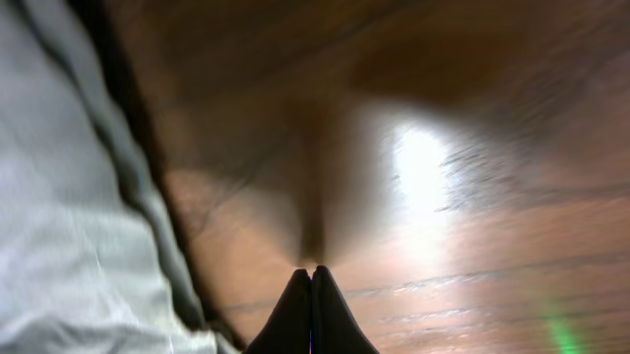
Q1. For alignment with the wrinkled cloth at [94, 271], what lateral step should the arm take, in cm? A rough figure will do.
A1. 7 left

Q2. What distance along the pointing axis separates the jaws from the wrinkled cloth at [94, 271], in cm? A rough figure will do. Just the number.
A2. 1

